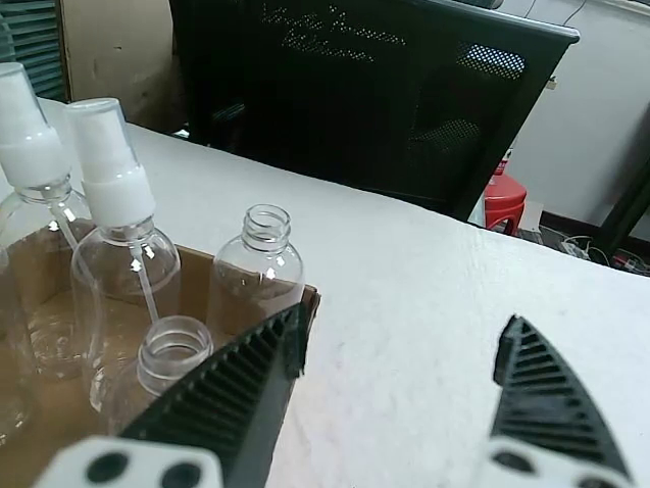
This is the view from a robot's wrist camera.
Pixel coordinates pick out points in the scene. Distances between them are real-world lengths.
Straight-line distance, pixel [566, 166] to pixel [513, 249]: 1806 millimeters.
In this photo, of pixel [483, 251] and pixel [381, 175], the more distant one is pixel [381, 175].
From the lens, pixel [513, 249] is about 433 millimeters away.
